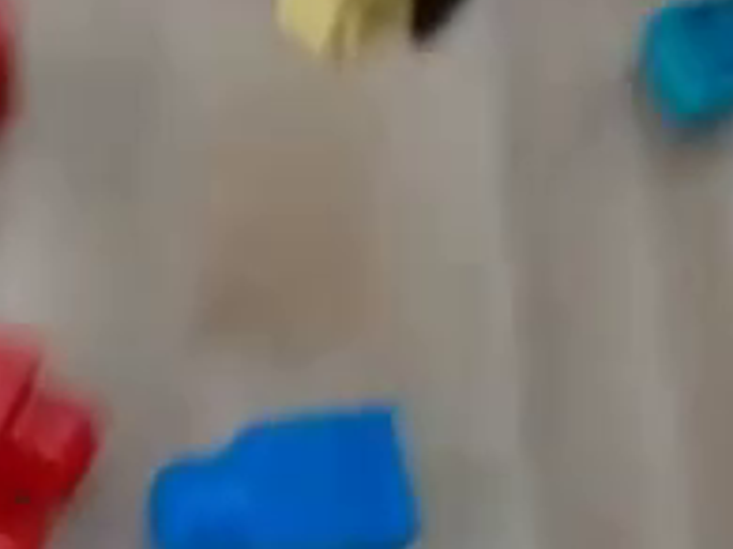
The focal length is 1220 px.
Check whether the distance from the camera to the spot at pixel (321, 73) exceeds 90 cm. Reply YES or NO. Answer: NO
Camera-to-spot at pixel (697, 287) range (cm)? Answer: 36.4
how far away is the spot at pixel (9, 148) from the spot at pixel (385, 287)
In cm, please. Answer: 11.1
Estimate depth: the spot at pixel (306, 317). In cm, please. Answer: 33.2
